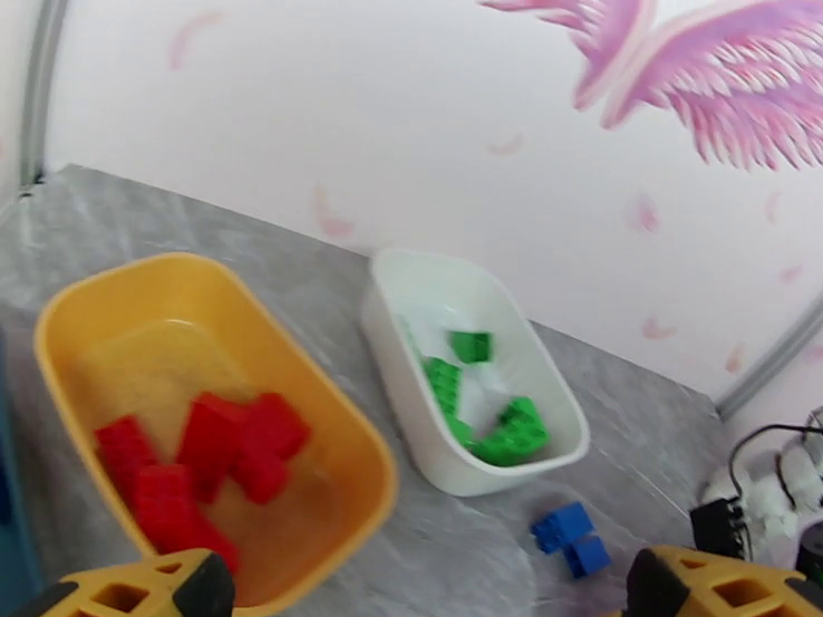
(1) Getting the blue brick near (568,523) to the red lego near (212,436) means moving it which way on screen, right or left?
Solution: Left
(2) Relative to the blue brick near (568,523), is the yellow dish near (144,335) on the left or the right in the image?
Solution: Left
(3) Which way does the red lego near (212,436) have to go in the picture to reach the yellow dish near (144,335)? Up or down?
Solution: Up
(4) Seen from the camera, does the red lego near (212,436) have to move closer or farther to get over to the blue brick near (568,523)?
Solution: Farther
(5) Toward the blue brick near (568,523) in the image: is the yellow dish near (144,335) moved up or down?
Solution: Down
